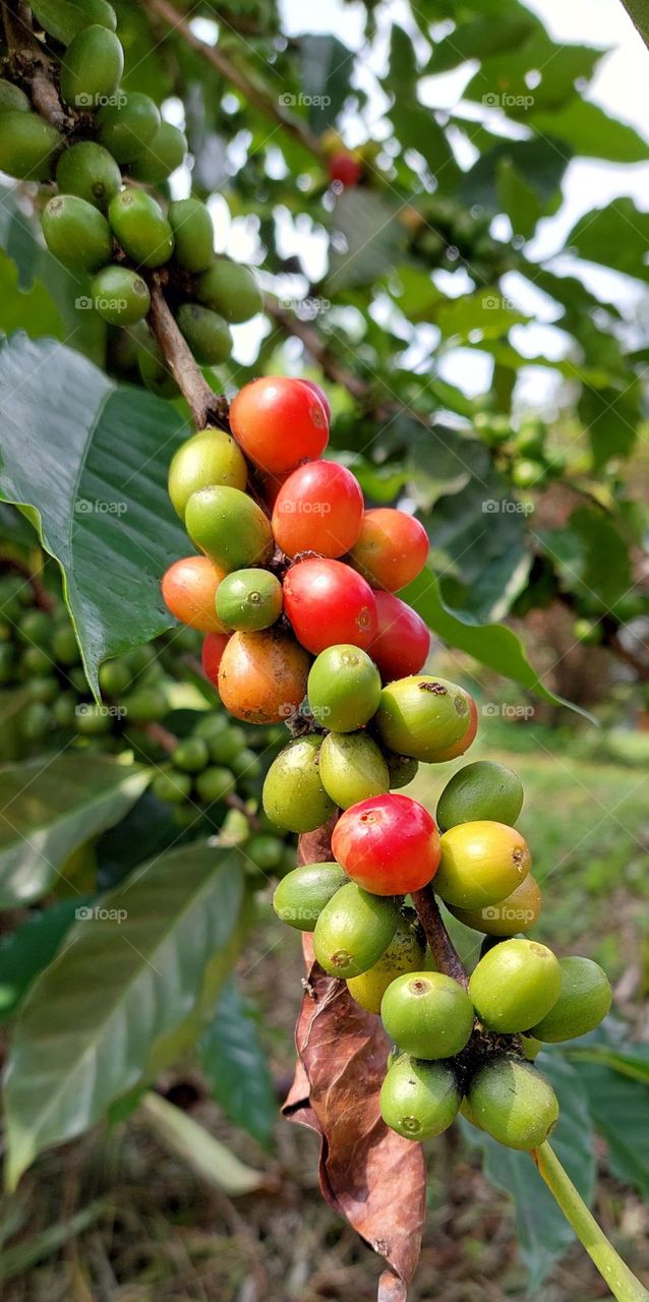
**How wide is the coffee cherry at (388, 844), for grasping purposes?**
14 mm.

